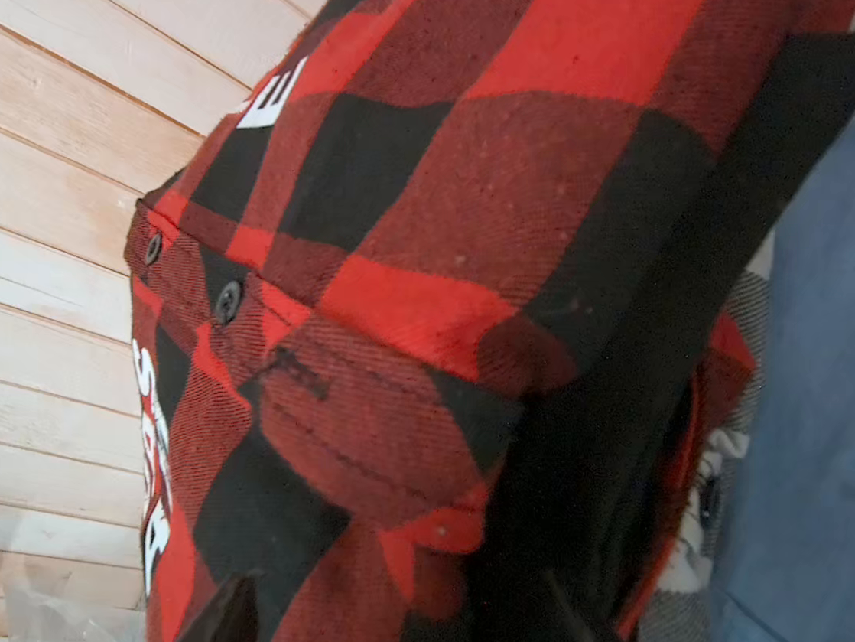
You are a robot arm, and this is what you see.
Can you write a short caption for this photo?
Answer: A close-up of a checked shirt by whitewashed wooden boards.
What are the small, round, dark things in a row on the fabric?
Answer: They are buttons.
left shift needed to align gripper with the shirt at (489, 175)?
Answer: no
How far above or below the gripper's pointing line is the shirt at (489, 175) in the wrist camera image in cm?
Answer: up 7 cm
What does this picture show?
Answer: A red and black checked shirt with dark buttons and white lettering lies in front of pale wooden boards, with some blue material and a grey and white checked fabric beside it.
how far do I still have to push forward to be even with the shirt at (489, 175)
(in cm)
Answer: about 3 cm
